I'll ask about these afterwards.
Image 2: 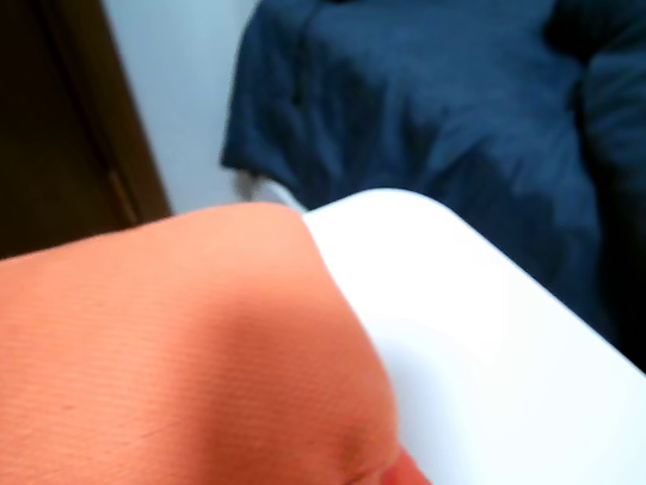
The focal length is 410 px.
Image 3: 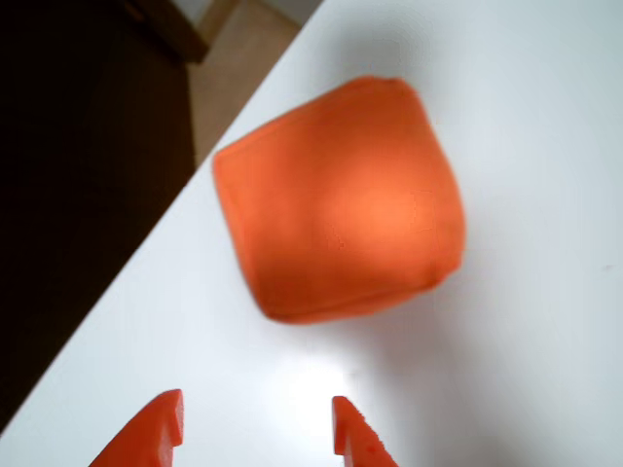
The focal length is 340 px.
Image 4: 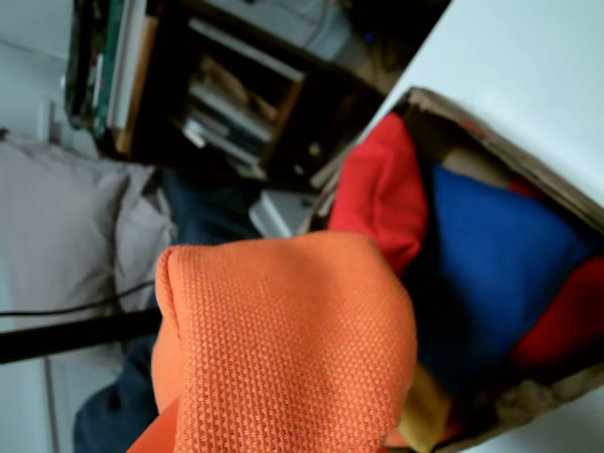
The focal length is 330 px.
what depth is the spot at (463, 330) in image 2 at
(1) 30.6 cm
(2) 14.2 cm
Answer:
2
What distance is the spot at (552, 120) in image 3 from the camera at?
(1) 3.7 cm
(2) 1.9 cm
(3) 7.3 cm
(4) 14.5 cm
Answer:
4
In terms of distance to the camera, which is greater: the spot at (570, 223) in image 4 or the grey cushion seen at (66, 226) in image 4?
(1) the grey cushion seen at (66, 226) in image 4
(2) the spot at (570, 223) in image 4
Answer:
1
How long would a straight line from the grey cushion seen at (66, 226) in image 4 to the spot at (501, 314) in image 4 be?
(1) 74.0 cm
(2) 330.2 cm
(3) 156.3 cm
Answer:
1
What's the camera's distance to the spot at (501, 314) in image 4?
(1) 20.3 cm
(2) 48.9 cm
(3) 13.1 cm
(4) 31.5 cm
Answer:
3
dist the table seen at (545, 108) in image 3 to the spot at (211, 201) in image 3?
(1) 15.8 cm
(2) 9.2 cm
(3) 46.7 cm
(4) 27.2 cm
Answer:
1
